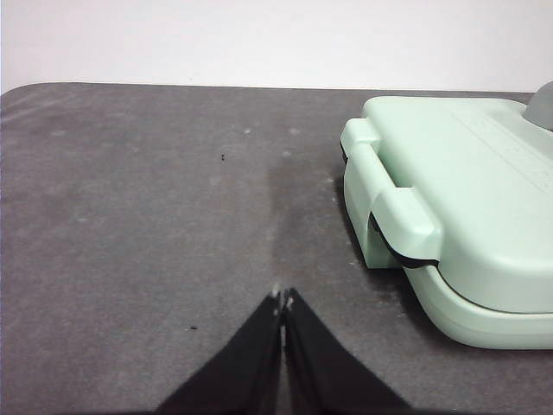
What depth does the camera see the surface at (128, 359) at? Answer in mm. 235 mm
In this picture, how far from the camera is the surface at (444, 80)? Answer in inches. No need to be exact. 28 in
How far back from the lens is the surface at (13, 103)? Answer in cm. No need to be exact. 58 cm
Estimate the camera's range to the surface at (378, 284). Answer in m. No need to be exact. 0.29 m
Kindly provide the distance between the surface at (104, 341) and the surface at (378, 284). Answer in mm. 190 mm
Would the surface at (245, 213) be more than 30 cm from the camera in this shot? Yes
